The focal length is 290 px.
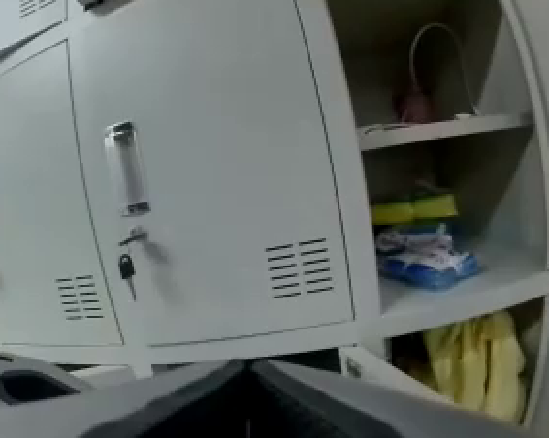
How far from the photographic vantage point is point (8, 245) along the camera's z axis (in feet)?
1.091

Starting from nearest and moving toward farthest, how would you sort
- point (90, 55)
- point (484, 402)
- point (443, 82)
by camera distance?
point (90, 55), point (484, 402), point (443, 82)

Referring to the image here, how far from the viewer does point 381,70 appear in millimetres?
684

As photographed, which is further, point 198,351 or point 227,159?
point 198,351

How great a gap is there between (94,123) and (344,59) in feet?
2.024

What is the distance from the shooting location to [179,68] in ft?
0.979

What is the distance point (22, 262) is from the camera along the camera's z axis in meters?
0.335

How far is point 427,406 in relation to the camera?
69 millimetres

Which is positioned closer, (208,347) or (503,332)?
(208,347)

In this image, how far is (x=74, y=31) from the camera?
296mm

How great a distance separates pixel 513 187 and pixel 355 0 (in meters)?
0.395

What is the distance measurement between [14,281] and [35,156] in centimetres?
19.8

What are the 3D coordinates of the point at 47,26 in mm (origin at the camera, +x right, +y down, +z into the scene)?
(-310, -274, 293)

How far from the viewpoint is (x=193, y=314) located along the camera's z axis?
329mm

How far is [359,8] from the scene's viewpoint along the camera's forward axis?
16.92 inches

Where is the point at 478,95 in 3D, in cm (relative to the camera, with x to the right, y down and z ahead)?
(37.3, -22.0, 46.1)

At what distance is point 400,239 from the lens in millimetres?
532

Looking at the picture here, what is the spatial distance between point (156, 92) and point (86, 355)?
1.222 ft

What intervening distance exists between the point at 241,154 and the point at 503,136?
0.443 m

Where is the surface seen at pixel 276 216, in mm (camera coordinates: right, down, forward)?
(2, -3, 314)

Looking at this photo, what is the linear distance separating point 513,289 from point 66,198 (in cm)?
58.2

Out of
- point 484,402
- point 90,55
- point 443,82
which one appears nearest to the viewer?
point 90,55
